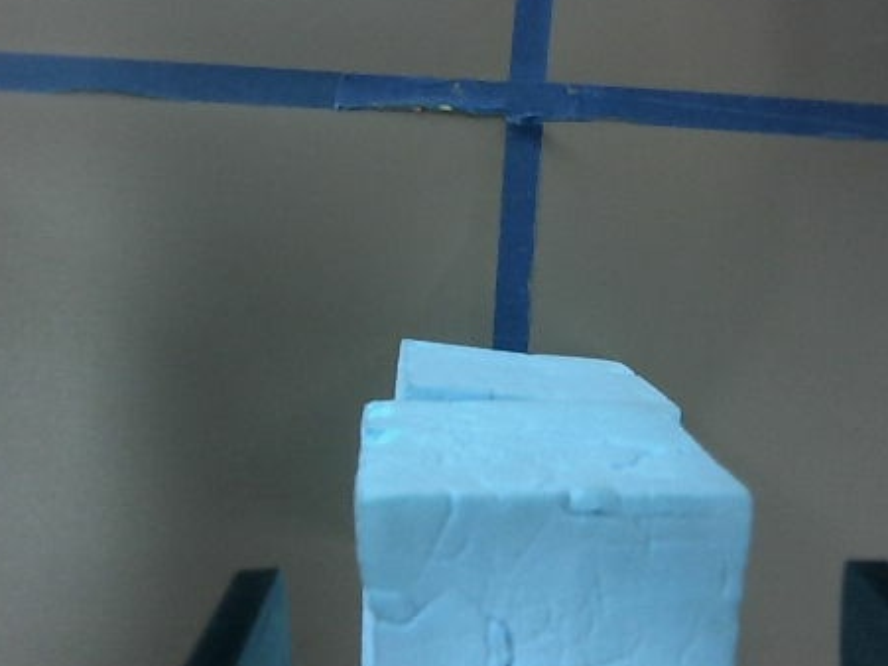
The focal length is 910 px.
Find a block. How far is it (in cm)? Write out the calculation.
Position in the image: (552, 548)
Endpoints: (361, 563), (745, 563)
Apparent span = 745 - 361 = 384 px
Actual span ≈ 7.6 cm
Distance = focal length × actual span / apparent span = 910 × 7.6 / 384 = 18.0 cm
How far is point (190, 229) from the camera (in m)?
0.27
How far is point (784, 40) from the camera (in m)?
0.28
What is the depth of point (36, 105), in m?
0.27
